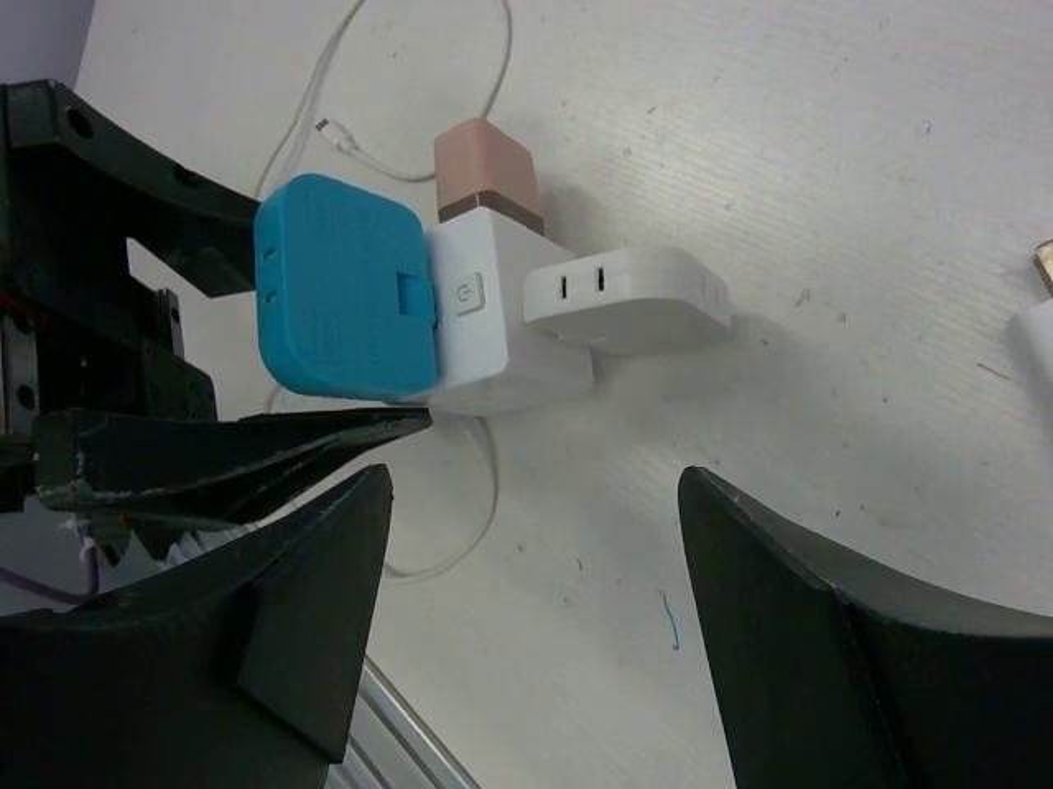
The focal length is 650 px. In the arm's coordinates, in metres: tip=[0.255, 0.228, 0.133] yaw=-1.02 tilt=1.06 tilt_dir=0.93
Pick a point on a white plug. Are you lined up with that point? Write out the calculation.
White plug: at (627, 303)
Going straight down, the gripper lands at: (709, 468)
Error right in the image ≈ 0.003 m
Error up in the image ≈ 0.050 m
Image right, in the arm's axes = (cos(yaw), sin(yaw)) = (cos(-1.02), sin(-1.02)) = (0.523, -0.852)
Image up, in the arm's axes = (-sin(yaw), cos(yaw)) = (0.852, 0.523)
Move = error right · image right + error up · image up = 0.003 · (0.523, -0.852) + 0.050 · (0.852, 0.523) = (0.044, 0.024) m
New position = tip + move = (0.255, 0.228) + (0.044, 0.024) = (0.299, 0.252) m
Distance to move = √(0.044² + 0.024²) = 0.050 m
Lined up (within 0.02 m)? 0.050 ≥ 0.02, so no
